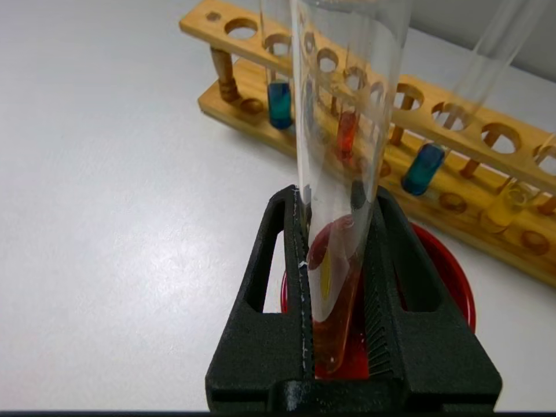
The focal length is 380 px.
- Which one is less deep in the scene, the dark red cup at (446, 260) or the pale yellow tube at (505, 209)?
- the dark red cup
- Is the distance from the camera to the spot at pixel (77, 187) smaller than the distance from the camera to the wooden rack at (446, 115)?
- no
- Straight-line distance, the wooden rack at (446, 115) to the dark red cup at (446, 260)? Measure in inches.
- about 3.7 inches
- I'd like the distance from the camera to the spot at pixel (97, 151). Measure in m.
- about 0.310 metres
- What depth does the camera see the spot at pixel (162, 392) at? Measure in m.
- about 0.216 metres
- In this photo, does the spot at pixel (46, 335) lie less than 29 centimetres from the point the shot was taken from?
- yes
